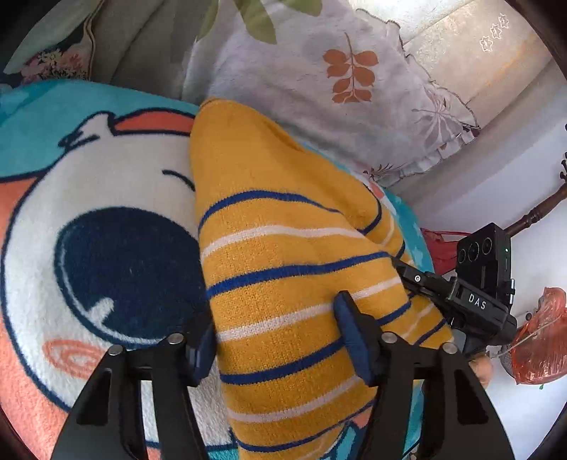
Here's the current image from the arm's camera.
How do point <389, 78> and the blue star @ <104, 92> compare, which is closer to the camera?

not in the image

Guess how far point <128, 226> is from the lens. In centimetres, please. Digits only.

11.3

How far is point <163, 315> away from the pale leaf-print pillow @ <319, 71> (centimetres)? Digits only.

25.0

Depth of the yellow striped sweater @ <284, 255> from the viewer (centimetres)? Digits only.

10.4

